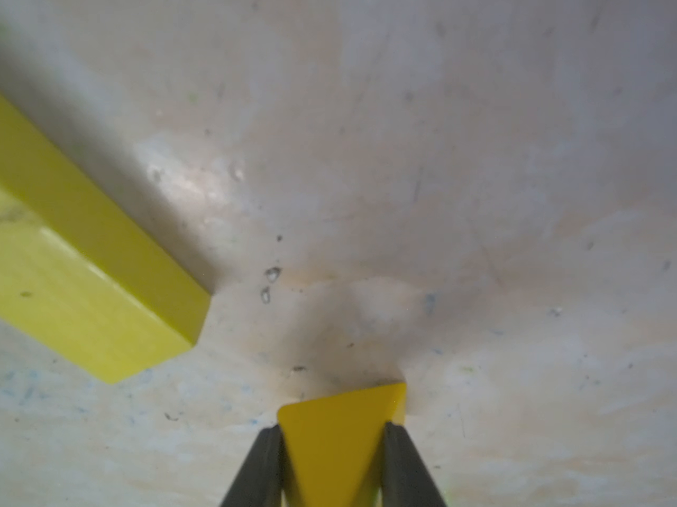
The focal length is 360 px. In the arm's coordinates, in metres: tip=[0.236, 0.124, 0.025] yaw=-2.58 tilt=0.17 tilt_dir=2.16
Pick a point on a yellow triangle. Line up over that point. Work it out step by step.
Yellow triangle: pixel (333, 429)
Going straight down, the gripper lands at: (337, 397)
Error right in the image ≈ -0.001 m
Error up in the image ≈ 0.009 m (measured in the arm's xy plane; from this camera angle, the point appears below the landing spot)
Image right, in the arm's axes = (cos(yaw), sin(yaw)) = (cos(-2.58), sin(-2.58)) = (-0.846, -0.533)
Image up, in the arm's axes = (-sin(yaw), cos(yaw)) = (0.533, -0.846)
Move = error right × image right + error up × image up = -0.001 × (-0.846, -0.533) + 0.009 × (0.533, -0.846) = (0.006, -0.007) m
Target = tip + move = (0.236, 0.124) + (0.006, -0.007) = (0.242, 0.117) m
Distance to move = √(0.006² + (-0.007)²) = 0.009 m
Already lined up (within 0.02 m)? 0.009 < 0.02, so yes
